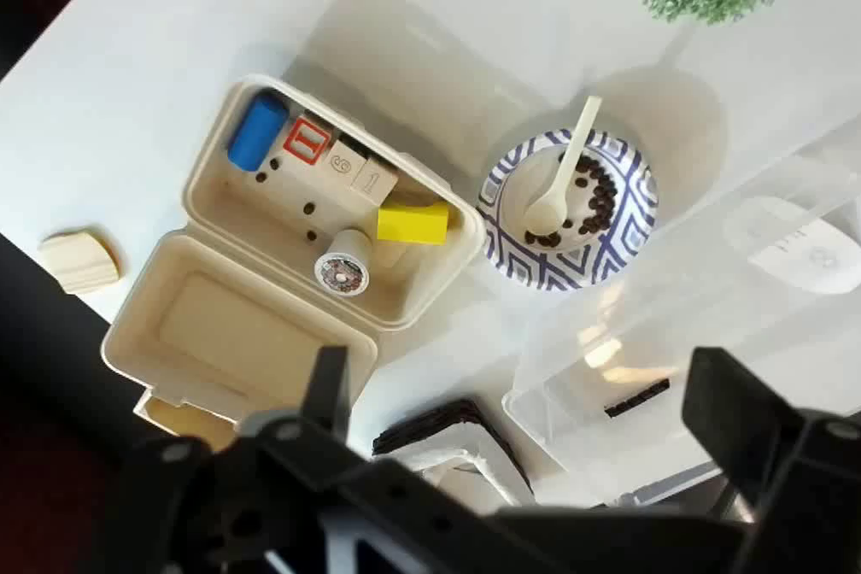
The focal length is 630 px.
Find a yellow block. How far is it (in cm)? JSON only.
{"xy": [409, 223], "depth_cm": 54.5}
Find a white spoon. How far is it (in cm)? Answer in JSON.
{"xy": [546, 214], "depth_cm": 56.2}
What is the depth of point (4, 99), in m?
0.552
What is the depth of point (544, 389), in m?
0.624
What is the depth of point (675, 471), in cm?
71.6
